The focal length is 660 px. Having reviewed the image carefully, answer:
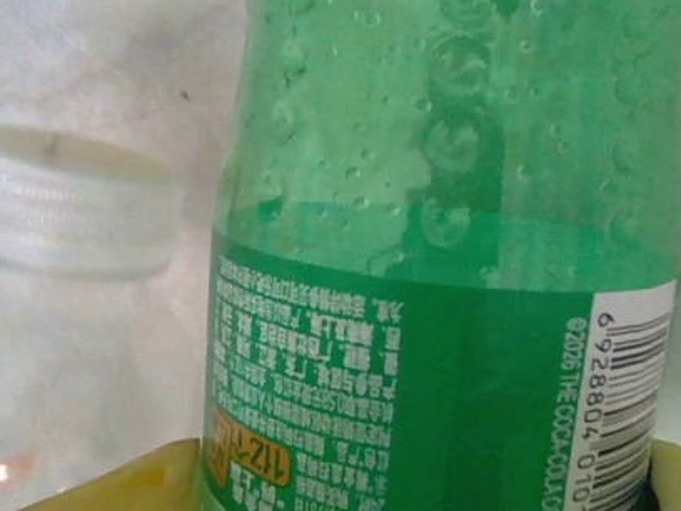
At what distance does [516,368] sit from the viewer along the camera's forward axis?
2.54 inches

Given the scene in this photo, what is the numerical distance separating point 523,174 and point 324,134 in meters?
0.021

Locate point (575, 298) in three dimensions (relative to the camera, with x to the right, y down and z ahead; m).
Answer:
(0.024, 0.004, 0.065)

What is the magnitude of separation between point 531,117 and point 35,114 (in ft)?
0.511

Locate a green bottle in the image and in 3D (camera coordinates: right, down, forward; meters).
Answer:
(451, 169), at (0.011, -0.009, 0.066)

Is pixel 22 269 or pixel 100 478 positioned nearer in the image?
pixel 100 478

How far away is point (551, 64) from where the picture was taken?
6.6 cm

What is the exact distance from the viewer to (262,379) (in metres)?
0.073

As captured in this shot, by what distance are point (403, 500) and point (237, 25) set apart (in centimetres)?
11.2

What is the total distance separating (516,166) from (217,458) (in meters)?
0.049

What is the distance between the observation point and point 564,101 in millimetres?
66

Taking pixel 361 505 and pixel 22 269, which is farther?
pixel 22 269

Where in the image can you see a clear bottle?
(50, 336)

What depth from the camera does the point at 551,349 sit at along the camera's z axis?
0.065 metres

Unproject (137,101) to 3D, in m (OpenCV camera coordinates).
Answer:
(-0.049, -0.037, 0.163)

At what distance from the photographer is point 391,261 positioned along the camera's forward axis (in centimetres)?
6.5

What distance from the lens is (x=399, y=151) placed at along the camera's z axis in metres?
0.067

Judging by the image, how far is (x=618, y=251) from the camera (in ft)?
0.220
